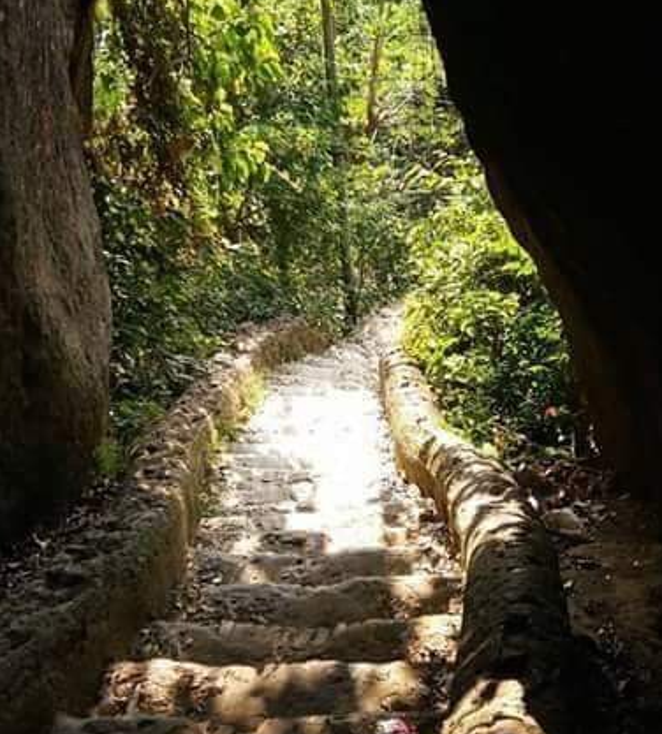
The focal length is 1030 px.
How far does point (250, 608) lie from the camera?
554cm

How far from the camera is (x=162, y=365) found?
8701 mm

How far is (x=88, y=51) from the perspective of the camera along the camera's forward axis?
269 inches

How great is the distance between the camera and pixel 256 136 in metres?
13.5

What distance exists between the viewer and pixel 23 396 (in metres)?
5.14

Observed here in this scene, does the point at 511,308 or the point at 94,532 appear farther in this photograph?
the point at 511,308

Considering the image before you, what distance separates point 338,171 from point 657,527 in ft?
40.6

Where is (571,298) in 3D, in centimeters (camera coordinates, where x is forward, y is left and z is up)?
(479, -113, 32)

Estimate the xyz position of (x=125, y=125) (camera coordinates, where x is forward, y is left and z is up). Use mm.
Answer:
(8522, 1660, 1965)

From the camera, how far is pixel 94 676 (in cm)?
450

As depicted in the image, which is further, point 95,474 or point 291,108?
point 291,108

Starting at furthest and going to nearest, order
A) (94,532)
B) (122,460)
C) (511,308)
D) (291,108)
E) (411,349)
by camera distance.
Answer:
1. (291,108)
2. (411,349)
3. (511,308)
4. (122,460)
5. (94,532)

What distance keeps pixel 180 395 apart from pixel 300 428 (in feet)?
6.96

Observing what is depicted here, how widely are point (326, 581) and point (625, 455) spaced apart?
181cm

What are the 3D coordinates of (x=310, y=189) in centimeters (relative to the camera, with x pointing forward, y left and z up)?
(1586, 30, 273)

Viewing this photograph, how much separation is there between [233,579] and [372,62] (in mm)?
18055

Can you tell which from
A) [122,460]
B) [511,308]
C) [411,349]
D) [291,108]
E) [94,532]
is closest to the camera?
[94,532]

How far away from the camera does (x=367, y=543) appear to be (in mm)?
6491

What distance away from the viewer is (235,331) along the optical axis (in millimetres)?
12368

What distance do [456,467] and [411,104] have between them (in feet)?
45.0

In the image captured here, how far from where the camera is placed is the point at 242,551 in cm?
647

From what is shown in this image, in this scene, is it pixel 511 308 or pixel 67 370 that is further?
pixel 511 308

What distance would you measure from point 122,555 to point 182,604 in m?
0.72
